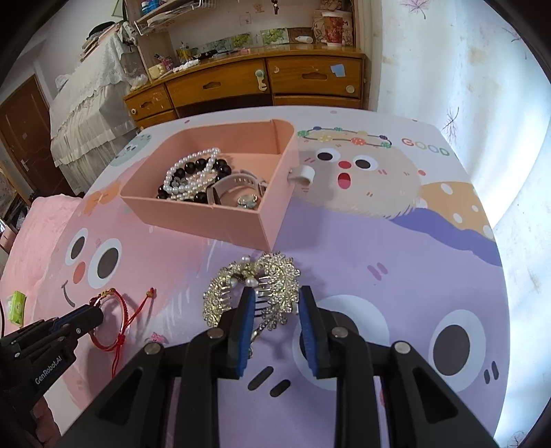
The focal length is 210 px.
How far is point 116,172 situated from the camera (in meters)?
0.312

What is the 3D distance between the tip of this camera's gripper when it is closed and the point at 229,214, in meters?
0.062

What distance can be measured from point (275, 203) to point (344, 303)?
8.9cm

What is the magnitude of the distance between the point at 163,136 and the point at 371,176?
0.388 meters

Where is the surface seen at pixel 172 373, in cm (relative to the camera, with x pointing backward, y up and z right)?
(-6.3, -5.3, -4.1)

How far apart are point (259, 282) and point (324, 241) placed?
0.204ft

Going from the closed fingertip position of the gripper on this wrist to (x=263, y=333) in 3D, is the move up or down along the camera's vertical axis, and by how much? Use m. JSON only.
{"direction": "down", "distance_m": 0.030}

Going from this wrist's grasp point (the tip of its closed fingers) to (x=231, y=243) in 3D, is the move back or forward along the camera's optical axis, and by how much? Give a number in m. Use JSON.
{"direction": "forward", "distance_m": 0.050}

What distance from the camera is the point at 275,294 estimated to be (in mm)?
138

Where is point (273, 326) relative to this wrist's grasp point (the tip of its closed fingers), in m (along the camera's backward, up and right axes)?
(-0.001, -0.022, -0.003)

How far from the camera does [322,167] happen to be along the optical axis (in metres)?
0.221

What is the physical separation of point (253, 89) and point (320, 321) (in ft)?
2.800

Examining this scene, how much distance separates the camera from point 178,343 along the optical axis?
0.135 m

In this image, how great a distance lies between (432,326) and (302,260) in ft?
0.386

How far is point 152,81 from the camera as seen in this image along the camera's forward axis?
0.751 m

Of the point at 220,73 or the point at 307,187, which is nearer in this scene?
the point at 307,187

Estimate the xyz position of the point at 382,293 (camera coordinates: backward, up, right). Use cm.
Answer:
(-13.8, -4.1, 7.8)

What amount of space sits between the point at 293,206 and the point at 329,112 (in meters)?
0.222

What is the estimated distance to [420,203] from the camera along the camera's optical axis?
0.177 meters

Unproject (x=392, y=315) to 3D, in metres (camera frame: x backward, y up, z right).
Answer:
(-0.127, -0.056, 0.083)

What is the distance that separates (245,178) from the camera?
201 millimetres

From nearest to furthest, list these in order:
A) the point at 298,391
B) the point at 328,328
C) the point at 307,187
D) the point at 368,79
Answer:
the point at 328,328
the point at 298,391
the point at 307,187
the point at 368,79

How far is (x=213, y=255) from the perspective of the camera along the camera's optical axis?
0.576 feet

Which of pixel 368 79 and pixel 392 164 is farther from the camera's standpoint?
pixel 368 79

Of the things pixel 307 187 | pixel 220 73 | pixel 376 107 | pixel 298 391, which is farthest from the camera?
pixel 220 73

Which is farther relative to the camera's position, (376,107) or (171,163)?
(376,107)

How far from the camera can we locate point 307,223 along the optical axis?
181 mm
